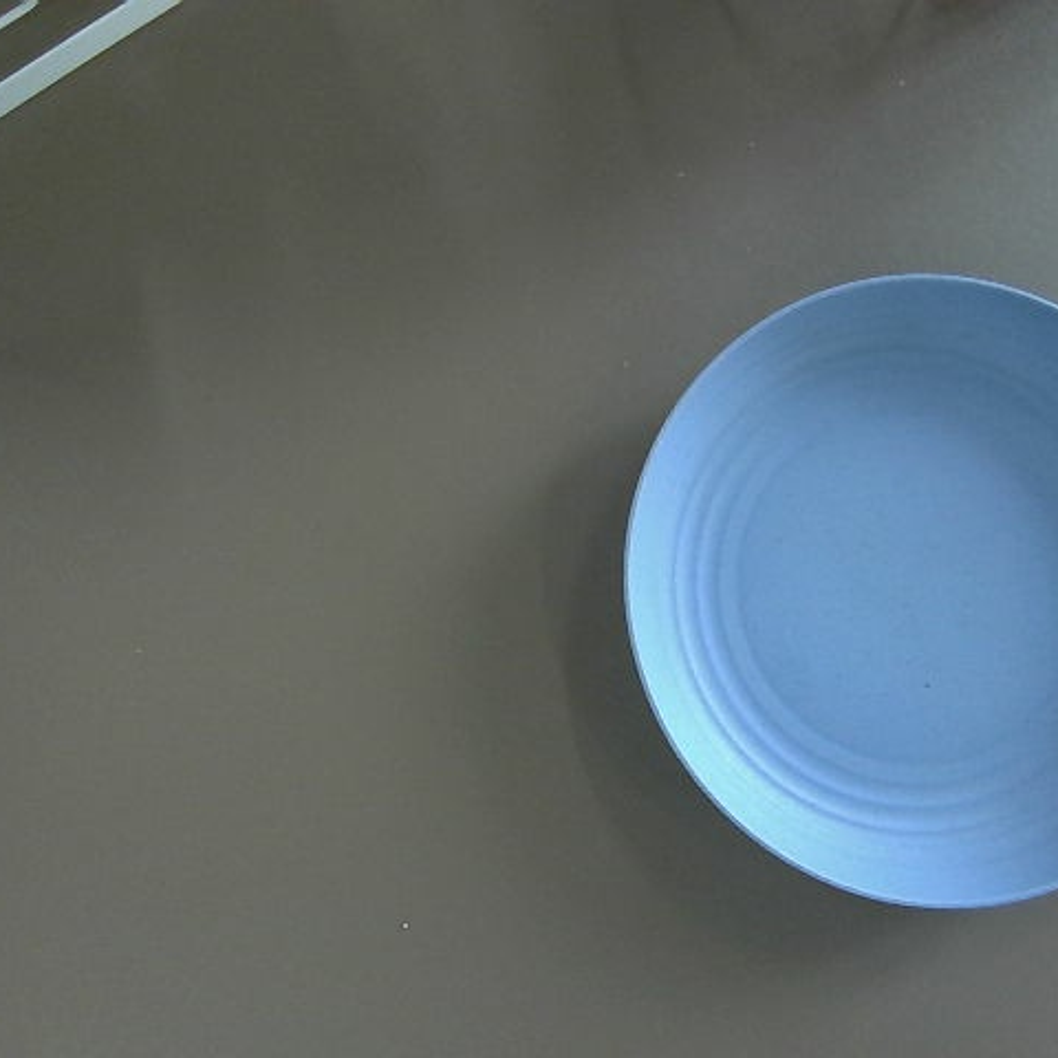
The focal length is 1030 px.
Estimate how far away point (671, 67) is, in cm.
41.2
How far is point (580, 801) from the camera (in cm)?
37.3
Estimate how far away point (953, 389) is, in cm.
39.3
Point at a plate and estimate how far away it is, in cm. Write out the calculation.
Pixel: (935, 596)
Opposite edges: (936, 276), (936, 907)
Span in the image = 907 − 276 = 631 px
Physical span ≈ 22.5 cm
Depth = focal length × physical span ÷ span in the image = 1030 × 22.5 ÷ 631 = 36.7 cm
